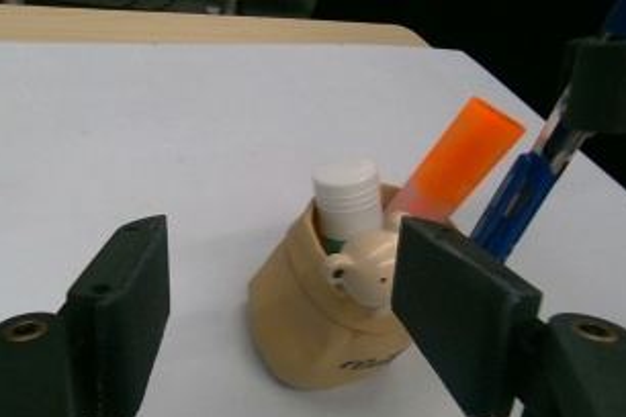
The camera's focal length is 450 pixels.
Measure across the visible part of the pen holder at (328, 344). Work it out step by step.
Real size ~ 7.0 cm
Edges: (270, 257), (358, 379)
Size in pixels = sqrt((358 - 270)**2 + (379 - 257)**2) = 150 px
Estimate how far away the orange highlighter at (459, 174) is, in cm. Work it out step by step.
Real size ~ 2.3 cm
Edges: (431, 152), (476, 187)
Size in pixels = sqrt((476 - 431)**2 + (187 - 152)**2) = 57 px
Distance from the camera = focal length * real size / size in pixels = 450 * 2.3 / 57 = 18.2 cm
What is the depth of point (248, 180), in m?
0.299
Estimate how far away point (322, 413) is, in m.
0.211
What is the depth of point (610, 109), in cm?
12.1
